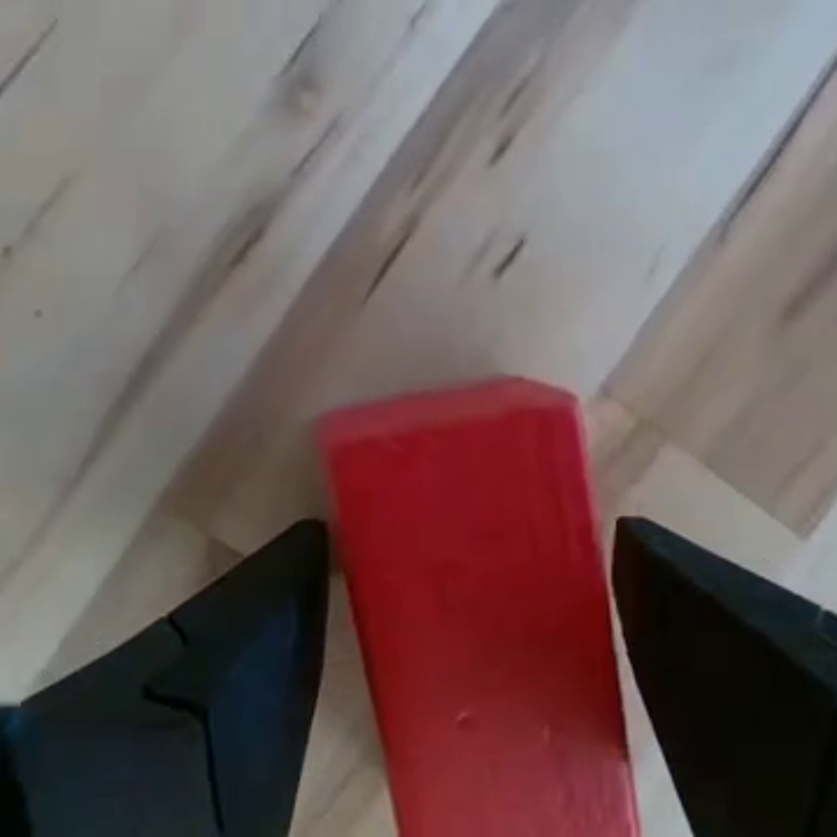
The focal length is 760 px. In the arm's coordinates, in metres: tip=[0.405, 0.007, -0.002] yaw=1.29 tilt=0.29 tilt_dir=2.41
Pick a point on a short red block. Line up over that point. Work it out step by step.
Short red block: pixel (459, 503)
Spot straight below the gripper: (481, 548)
Offset right in the picture ~ -0.008 m
Offset up in the picture ~ 0.012 m
Picture right, in the arm's axes = (cos(yaw), sin(yaw)) = (cos(1.29), sin(1.29)) = (0.277, 0.961)
Picture up, in the arm's axes = (-sin(yaw), cos(yaw)) = (-0.961, 0.277)
Move = offset right * picture right + offset up * picture up = -0.008 * (0.277, 0.961) + 0.012 * (-0.961, 0.277) = (-0.014, -0.004) m
Target = tip + move = (0.405, 0.007) + (-0.014, -0.004) = (0.391, 0.003) m
Length of the move = sqrt((-0.014)**2 + (-0.004)**2) = 0.015 m
Lined up before moving (within 0.02 m)? 0.015 < 0.02, so yes
